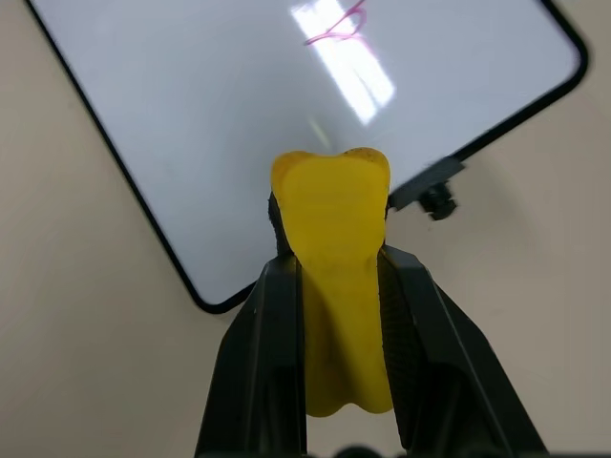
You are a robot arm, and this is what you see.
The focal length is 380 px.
(1) Quick check: how far is point (282, 201) from the yellow eraser at (332, 200), in inches? Just the number.
Solution: 0.5
(2) Quick check: how far is point (316, 206) from point (370, 292), in inches? Just the number.
Solution: 0.9
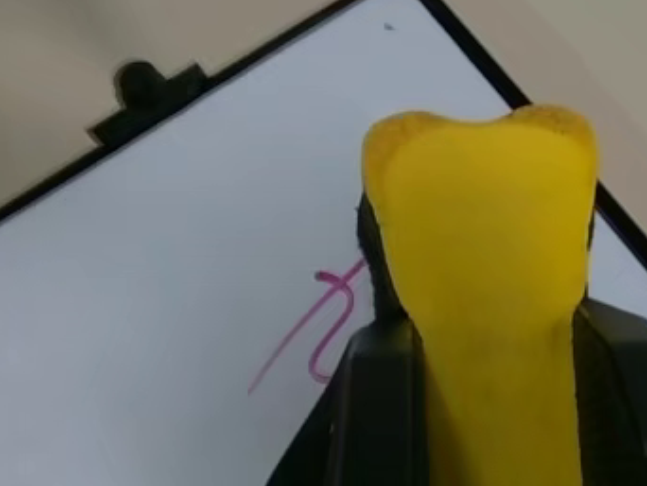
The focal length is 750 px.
(3) Quick check: how far is the black knob at (146, 87) from point (386, 462), in inches? Just the number.
Solution: 6.5
(4) Quick check: how far is point (428, 193) from point (176, 195), in inches? Just the number.
Solution: 4.2
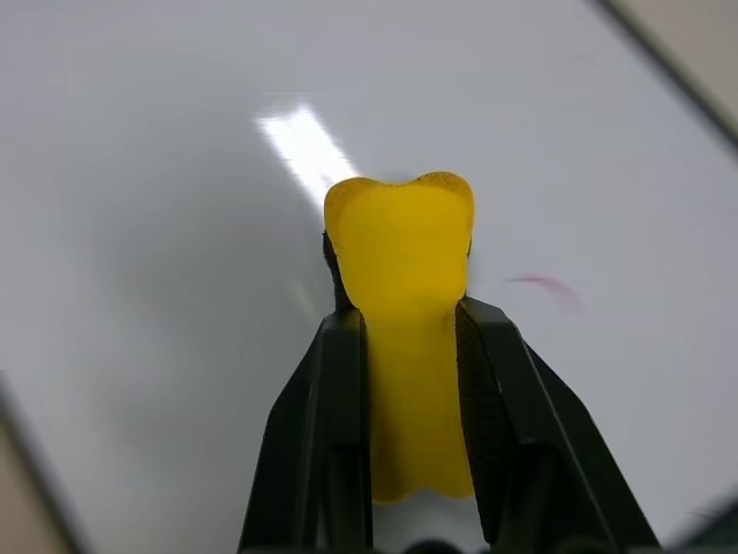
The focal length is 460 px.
(5) Quick check: how far is the eraser at (401, 345) from the drawings at (549, 286), in inches? Just the number.
Solution: 1.9
(6) Quick check: how far is point (510, 247) from point (368, 255), in inches? Just the number.
Solution: 1.7
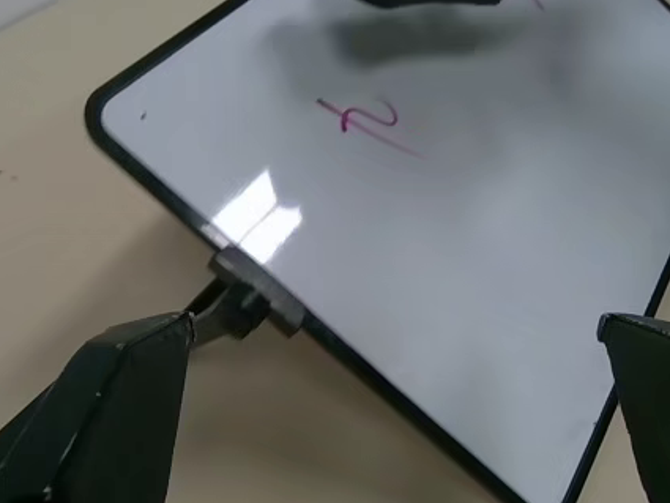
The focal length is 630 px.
(7) Quick check: how far is point (257, 283) from point (380, 81), in inches? Just the number.
Solution: 3.8
(8) Quick check: how far is point (213, 62) from point (473, 142), in inches? Just the number.
Solution: 4.0
